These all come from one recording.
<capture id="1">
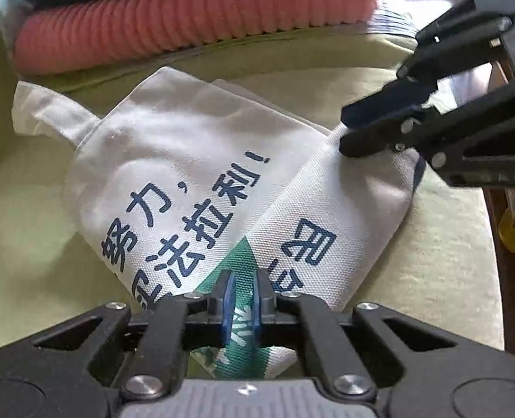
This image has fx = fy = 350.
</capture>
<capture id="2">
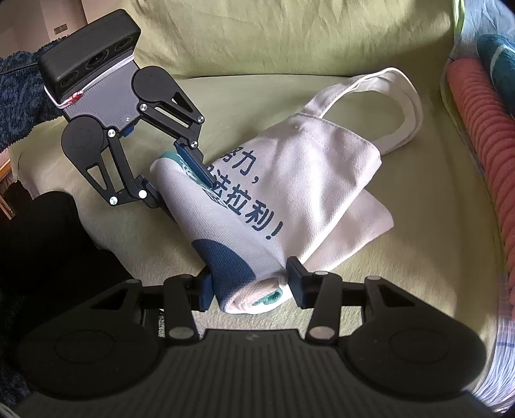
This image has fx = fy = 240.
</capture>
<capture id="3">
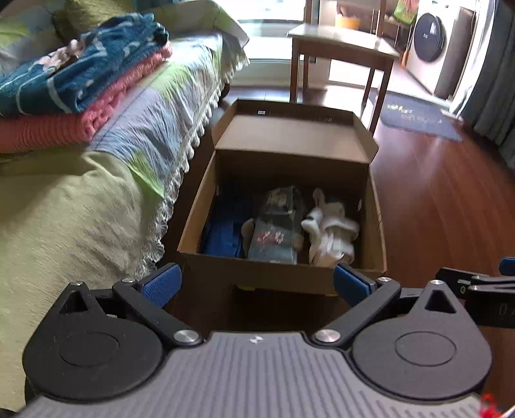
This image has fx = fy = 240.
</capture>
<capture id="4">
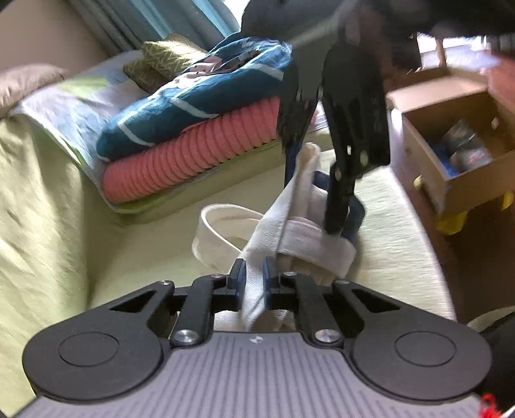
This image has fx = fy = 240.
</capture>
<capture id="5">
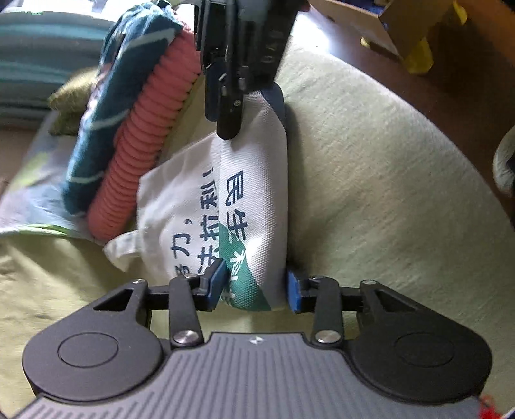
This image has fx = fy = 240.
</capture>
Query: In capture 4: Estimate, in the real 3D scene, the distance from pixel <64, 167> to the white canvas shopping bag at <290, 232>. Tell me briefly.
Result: Around 0.536 m.
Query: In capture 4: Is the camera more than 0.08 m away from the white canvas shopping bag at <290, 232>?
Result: yes
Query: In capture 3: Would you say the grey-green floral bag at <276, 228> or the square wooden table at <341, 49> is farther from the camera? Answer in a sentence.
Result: The square wooden table is further away.
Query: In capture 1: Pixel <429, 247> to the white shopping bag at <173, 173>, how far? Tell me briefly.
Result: Somewhere around 0.161 m.
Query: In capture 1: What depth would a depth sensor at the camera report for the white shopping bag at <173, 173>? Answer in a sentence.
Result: I'd estimate 0.216 m.
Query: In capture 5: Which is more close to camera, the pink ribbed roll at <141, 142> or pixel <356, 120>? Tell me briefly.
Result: Closer: pixel <356, 120>
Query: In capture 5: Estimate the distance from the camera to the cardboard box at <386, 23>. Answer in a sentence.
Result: I'd say 0.244 m.
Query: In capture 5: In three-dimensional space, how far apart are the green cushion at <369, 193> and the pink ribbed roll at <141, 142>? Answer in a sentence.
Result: I get 0.379 m.
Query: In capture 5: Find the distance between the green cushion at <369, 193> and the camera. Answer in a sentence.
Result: It's roughly 0.127 m from the lens.
